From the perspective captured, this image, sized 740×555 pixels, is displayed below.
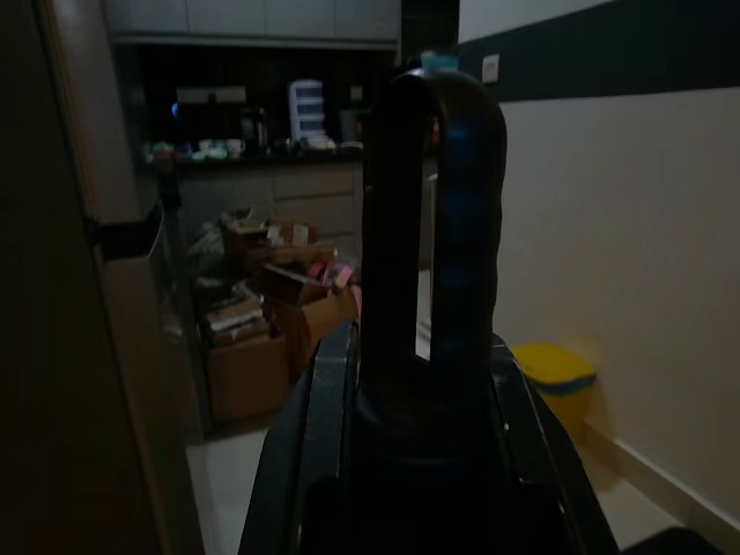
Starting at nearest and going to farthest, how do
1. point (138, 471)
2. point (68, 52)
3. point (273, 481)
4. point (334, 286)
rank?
1. point (273, 481)
2. point (68, 52)
3. point (138, 471)
4. point (334, 286)

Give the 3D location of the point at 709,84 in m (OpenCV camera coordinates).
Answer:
(0.618, -0.349, 0.871)

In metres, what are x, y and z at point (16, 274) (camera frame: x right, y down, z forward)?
(-0.351, 0.001, 0.458)

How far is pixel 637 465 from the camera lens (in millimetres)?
1114

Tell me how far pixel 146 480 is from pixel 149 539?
3.11 inches

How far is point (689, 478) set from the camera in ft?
3.31

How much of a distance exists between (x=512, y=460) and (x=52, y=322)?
1.777 feet

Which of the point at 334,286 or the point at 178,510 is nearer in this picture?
the point at 178,510

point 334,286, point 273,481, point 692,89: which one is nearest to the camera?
point 273,481

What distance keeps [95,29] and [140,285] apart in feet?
0.81

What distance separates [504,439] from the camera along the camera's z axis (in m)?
0.07

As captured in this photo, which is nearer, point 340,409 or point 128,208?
point 340,409

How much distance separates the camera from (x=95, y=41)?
1.412ft

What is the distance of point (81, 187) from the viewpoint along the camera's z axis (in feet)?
1.50

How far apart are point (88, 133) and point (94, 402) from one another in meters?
0.29

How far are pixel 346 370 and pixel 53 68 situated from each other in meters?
0.49

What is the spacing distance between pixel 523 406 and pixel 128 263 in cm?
50.6

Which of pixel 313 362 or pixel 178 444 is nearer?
pixel 313 362

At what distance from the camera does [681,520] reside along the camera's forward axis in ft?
3.36

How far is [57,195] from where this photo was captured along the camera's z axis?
1.483 feet

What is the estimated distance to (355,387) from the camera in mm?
79

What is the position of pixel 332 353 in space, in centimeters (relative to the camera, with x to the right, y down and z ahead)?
(-0.8, 1.4, 8.4)

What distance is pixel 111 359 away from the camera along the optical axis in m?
0.51
